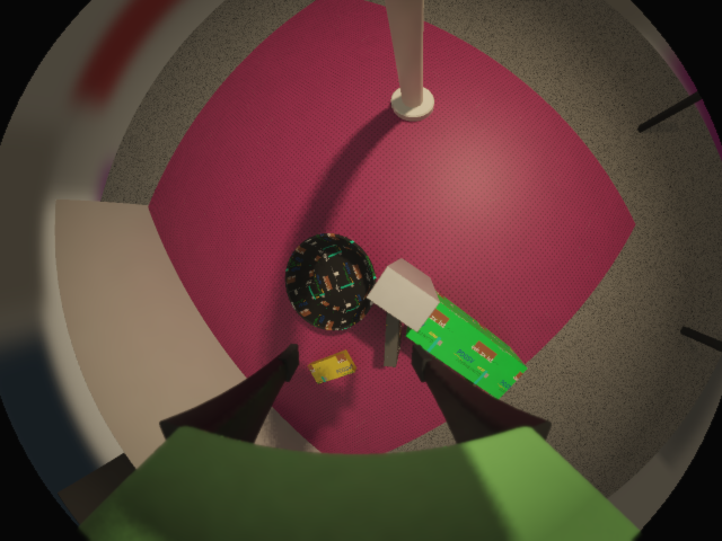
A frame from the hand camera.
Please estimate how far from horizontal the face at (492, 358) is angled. About 0 degrees
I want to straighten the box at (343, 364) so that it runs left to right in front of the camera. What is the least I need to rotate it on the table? About 28 degrees
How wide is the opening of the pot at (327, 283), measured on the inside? About 16.4 cm
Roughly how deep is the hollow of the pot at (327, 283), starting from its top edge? About 7.3 cm
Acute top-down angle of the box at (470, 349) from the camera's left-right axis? About 34 degrees
